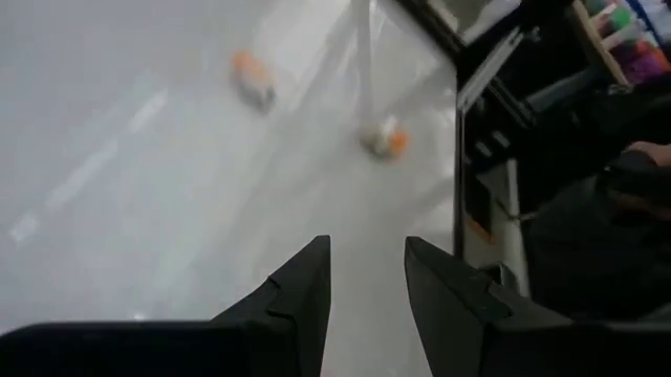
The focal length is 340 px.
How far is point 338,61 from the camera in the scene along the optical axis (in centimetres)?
35.9

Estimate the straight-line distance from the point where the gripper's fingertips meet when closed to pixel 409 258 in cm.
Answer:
1.5

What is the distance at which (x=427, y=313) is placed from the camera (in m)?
0.086

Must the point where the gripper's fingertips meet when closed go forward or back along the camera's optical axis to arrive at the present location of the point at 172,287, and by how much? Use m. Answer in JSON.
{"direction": "forward", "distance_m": 0.067}

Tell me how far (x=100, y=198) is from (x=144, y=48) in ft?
0.355

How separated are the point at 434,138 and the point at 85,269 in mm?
380

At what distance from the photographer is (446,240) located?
1.175ft

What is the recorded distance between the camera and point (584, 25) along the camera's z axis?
5.517ft

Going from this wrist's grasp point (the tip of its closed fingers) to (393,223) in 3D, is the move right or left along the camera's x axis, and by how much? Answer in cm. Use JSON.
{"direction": "right", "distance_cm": 4.1}

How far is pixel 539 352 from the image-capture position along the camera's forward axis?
0.046 m

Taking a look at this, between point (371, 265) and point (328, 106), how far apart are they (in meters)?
0.151

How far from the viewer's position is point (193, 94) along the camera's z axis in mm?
230

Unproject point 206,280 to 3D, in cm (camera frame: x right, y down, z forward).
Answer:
(-7.4, 4.9, 18.9)

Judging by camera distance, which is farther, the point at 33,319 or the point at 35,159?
the point at 35,159

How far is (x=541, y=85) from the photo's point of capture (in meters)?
2.161

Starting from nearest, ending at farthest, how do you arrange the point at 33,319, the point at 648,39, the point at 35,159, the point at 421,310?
1. the point at 421,310
2. the point at 33,319
3. the point at 35,159
4. the point at 648,39

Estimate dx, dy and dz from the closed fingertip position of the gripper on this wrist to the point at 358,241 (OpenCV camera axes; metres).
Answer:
(0.006, 0.021, 0.166)

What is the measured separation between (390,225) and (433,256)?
223 mm

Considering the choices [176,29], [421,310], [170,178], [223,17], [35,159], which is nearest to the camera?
[421,310]

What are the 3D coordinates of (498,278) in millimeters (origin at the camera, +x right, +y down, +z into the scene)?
(142, 77, 301)

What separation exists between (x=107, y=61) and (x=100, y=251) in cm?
11.6

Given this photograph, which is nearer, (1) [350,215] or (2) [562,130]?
(1) [350,215]

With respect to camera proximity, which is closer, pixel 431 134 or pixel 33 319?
pixel 33 319

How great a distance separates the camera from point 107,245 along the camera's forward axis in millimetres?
166

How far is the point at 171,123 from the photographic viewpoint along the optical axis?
0.696 ft

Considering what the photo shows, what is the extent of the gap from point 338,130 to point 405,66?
203 millimetres

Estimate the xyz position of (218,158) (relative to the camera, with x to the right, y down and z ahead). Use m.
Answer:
(-0.079, -0.022, 0.224)
